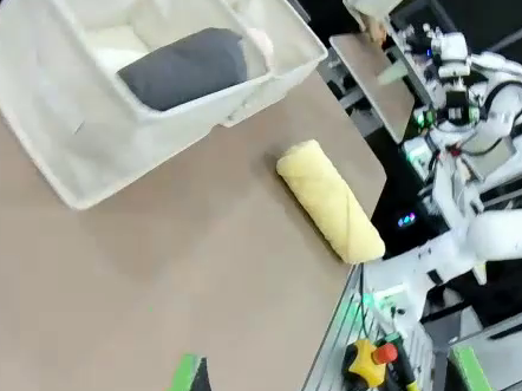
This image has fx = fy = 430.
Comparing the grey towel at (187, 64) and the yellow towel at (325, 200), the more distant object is the yellow towel.
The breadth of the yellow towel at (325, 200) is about 8.2 cm.
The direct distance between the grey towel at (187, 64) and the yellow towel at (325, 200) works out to 35.1 cm.
